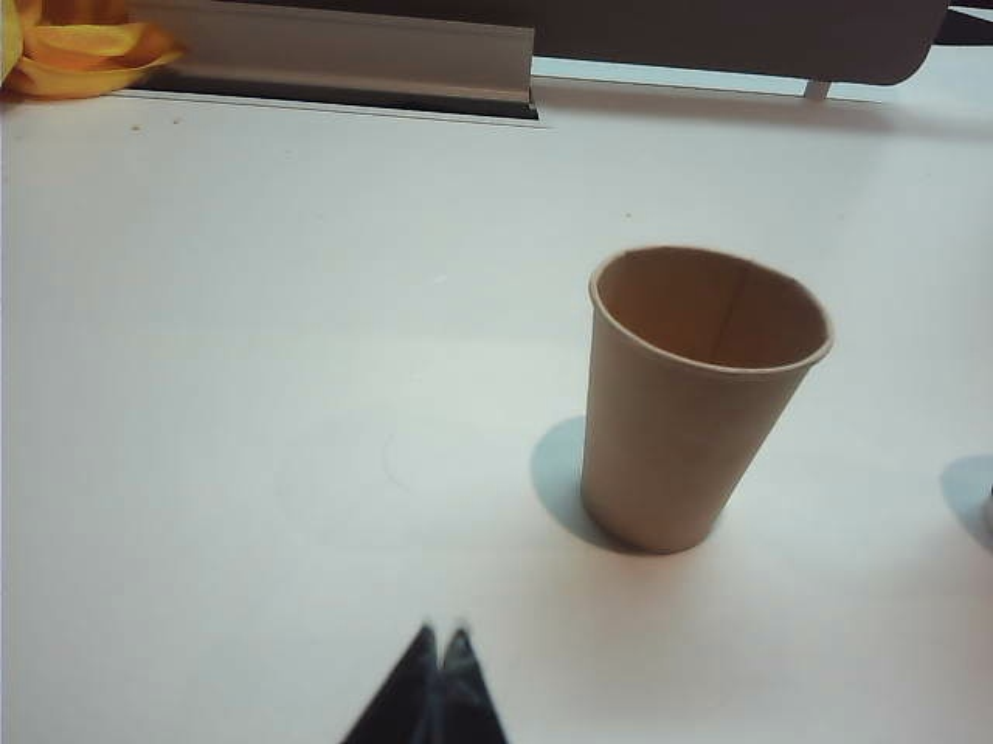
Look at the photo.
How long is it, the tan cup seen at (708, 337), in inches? I'd put the tan cup seen at (708, 337) at 4.2 in.
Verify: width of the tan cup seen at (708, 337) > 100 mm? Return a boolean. False
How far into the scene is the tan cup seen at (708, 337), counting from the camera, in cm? Around 26.1 cm.
